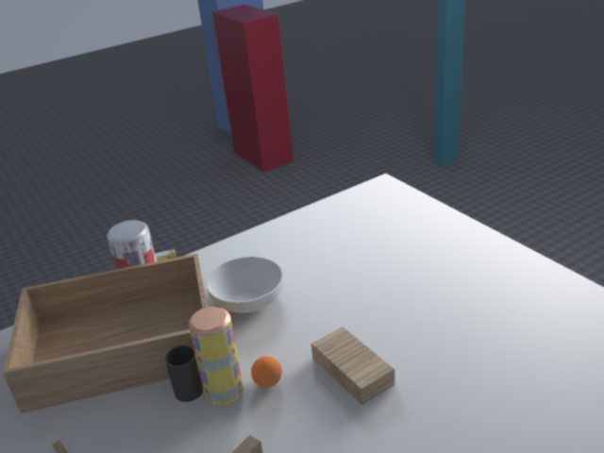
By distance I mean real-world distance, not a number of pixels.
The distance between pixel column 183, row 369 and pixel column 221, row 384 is 5 cm.
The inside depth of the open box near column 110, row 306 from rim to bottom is 7 cm.
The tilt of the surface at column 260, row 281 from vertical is 56°.
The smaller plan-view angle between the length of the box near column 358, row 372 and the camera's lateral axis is 56°.
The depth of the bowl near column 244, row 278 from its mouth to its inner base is 4 cm.
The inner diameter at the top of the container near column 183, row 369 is 4 cm.
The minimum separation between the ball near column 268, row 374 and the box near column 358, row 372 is 5 cm.
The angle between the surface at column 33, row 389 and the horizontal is 90°.
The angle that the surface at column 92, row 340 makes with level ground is 0°.
